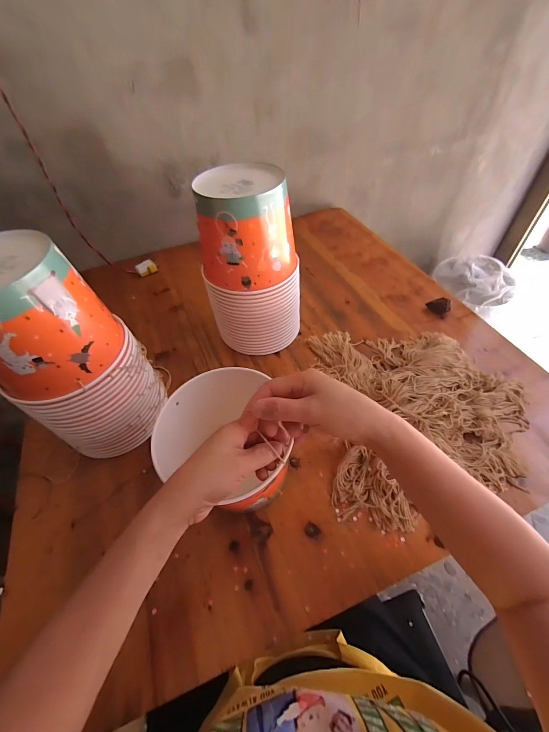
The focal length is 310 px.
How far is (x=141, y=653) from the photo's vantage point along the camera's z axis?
33.5cm

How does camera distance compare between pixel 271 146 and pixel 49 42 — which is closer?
pixel 49 42

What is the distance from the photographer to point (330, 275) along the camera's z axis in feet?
2.379

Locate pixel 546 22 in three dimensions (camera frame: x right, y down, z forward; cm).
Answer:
(69.7, -87.9, 78.8)

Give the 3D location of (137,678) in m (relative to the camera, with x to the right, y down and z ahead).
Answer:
(-0.145, 0.330, 0.324)

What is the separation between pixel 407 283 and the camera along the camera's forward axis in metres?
0.675

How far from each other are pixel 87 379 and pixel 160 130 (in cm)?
60.7

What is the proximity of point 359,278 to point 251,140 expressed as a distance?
421mm

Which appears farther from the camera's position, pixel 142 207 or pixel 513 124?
pixel 513 124

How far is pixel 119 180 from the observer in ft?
2.256

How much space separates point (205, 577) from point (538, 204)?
5.383ft

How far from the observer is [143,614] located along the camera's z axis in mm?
356

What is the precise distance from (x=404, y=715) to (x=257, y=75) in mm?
985

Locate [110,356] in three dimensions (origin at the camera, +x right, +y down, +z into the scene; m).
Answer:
(-0.203, -0.012, 0.380)

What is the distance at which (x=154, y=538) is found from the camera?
0.821ft

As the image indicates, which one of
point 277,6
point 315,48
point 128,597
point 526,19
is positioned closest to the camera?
point 128,597

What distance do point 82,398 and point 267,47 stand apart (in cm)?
76.9

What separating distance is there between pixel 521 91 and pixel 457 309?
2.671 ft

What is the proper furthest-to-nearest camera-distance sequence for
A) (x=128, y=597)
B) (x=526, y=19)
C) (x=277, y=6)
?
1. (x=526, y=19)
2. (x=277, y=6)
3. (x=128, y=597)

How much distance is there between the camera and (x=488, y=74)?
848mm

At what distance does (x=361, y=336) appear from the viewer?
60.0 cm

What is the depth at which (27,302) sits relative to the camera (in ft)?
0.961
